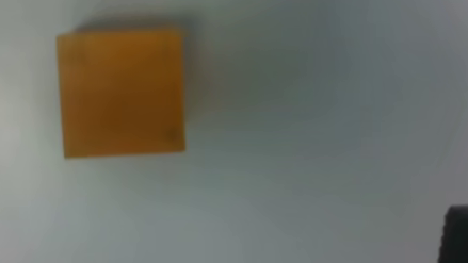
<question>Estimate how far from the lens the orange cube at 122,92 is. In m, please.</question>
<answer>It's about 0.20 m away.</answer>
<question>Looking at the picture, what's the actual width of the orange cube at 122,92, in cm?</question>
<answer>Around 4 cm across.</answer>
